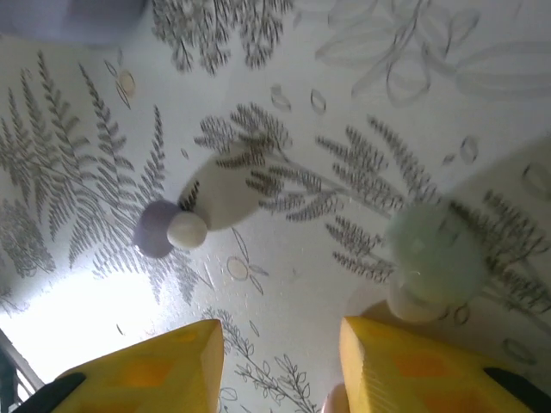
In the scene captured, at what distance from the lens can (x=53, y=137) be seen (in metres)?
0.149

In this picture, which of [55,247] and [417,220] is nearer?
[417,220]

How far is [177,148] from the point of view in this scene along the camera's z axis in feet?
0.360

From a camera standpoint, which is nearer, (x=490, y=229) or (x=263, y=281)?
(x=490, y=229)

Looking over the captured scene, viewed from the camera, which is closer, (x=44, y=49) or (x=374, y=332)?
(x=374, y=332)

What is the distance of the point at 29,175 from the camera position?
17.2 cm

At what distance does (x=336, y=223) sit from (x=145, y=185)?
0.075 meters

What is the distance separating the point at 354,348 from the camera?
0.079m

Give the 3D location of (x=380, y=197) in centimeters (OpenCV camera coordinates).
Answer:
(2.4, -0.2, 7.9)

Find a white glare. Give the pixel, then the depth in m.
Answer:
[70,301], 0.185 m

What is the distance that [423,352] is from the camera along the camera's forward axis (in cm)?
7.1

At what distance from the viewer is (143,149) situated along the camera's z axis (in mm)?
119

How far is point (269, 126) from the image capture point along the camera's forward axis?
0.090 m

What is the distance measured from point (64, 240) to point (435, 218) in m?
0.174

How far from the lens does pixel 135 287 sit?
145 mm

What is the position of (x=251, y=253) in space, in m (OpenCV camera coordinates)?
(-0.008, 0.015, 0.104)

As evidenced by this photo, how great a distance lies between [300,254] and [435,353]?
40 mm

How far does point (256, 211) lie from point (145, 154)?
0.164 ft
